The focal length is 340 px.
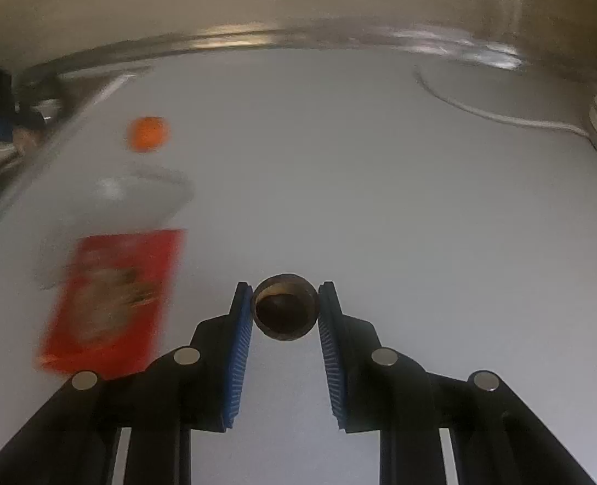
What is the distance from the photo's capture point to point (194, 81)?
1.278 ft

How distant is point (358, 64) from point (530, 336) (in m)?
0.35

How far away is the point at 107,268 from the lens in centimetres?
22.0

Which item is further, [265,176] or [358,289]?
[265,176]

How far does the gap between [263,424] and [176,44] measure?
1.808 ft

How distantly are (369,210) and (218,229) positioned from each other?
0.11 m

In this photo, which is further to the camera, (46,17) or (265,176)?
(46,17)

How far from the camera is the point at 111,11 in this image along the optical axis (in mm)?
427

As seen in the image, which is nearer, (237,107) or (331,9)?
(237,107)

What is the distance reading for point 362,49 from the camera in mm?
403

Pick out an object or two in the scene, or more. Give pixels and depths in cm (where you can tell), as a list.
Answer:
- clear wrapper (146,188)
- brown hollow half shell (285,313): 12.0 cm
- small orange scrap (146,133): 29.0 cm
- red packet (116,297): 20.4 cm

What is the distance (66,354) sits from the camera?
0.18m

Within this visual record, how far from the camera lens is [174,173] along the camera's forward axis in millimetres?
278

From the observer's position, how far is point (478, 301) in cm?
18.3

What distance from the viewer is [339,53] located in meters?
0.40

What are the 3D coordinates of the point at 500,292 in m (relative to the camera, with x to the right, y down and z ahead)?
(0.126, 0.034, 0.183)

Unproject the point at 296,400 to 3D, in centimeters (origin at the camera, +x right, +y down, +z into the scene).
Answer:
(-0.1, 8.2, 16.1)

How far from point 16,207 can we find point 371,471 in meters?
0.41
